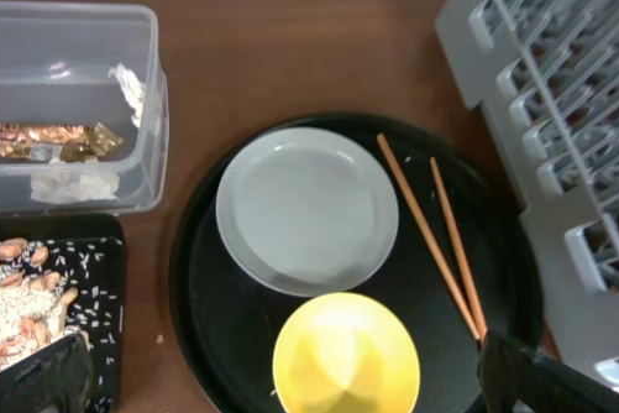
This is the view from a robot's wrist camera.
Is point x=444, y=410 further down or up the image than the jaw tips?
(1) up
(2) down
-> 2
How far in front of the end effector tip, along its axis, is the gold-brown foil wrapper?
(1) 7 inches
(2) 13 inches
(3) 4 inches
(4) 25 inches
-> 2
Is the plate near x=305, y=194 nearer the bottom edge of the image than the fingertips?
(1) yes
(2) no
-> 2
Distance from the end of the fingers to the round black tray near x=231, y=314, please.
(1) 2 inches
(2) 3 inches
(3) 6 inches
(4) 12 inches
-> 4
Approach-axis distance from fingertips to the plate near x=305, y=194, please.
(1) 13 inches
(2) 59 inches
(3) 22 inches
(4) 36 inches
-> 1
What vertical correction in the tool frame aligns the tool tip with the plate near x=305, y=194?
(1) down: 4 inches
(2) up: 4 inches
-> 1
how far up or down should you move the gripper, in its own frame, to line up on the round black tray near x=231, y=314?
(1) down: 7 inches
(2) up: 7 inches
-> 1
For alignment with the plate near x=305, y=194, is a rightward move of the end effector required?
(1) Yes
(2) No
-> 1
